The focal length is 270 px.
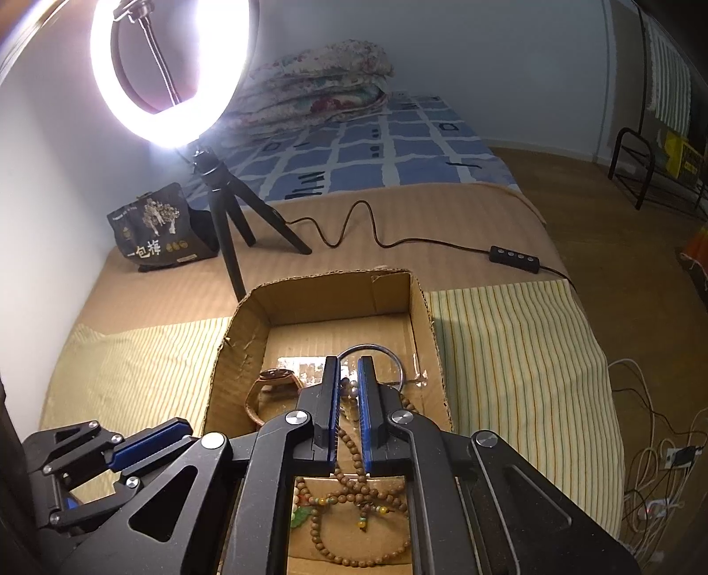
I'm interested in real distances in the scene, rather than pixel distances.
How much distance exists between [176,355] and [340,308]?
0.23m

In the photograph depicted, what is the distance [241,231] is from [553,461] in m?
0.48

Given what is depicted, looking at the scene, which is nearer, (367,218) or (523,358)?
(523,358)

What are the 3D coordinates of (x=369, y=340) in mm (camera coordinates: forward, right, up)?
(264, 21, -45)

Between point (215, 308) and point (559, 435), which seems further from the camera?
point (215, 308)

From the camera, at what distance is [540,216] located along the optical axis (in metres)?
0.36

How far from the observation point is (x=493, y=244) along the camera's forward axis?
327mm

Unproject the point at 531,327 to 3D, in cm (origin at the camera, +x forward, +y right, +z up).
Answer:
(23.4, 18.9, -3.4)

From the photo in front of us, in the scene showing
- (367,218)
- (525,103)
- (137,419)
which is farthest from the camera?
(525,103)

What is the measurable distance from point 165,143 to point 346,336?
11.81 inches

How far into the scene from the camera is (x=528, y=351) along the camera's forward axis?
0.22 m

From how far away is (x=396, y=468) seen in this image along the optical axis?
0.07 metres

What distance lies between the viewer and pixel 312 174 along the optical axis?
1.917 feet

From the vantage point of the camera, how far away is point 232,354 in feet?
0.76

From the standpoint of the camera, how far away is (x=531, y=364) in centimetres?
21.1

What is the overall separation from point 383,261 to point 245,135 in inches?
36.77

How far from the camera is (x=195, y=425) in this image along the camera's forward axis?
237mm
